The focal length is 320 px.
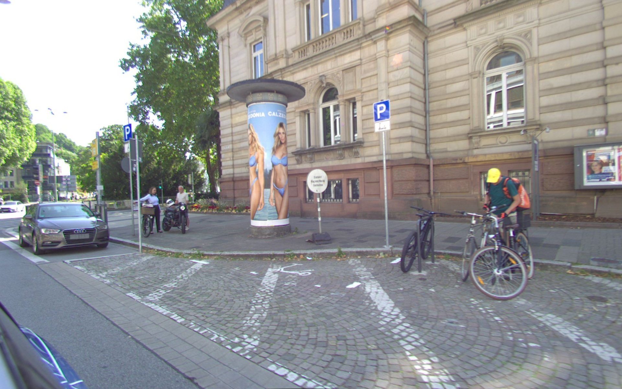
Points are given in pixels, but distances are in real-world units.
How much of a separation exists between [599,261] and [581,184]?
4719 mm

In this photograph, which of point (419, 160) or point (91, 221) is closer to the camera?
point (91, 221)

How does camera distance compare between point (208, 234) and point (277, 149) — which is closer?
point (277, 149)

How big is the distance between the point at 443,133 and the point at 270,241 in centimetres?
734

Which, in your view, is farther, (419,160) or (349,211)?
(349,211)

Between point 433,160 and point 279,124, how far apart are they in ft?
19.2

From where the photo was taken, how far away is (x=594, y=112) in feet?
29.2

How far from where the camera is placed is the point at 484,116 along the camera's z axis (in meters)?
10.9

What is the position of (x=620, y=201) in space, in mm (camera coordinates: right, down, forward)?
(8138, 214, 8369)

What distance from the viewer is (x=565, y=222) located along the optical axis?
8138 mm

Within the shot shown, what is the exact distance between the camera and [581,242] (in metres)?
6.30

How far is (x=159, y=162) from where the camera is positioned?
50.7m

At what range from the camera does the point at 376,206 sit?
11.8 metres

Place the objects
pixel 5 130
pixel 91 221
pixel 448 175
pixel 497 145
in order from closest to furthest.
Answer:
pixel 91 221
pixel 497 145
pixel 448 175
pixel 5 130

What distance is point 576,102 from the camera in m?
9.09

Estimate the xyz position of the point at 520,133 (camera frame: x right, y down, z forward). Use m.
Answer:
(6.66, -1.81, 10.07)

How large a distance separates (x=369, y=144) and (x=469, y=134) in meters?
3.37

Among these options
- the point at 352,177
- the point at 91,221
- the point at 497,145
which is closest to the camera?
the point at 91,221

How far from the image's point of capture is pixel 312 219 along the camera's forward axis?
13.0m

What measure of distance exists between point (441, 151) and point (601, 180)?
174 inches

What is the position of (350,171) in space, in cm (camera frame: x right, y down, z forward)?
(173, -84, 1263)

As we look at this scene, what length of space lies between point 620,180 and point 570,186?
1.06 metres

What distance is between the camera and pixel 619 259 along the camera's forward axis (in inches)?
207
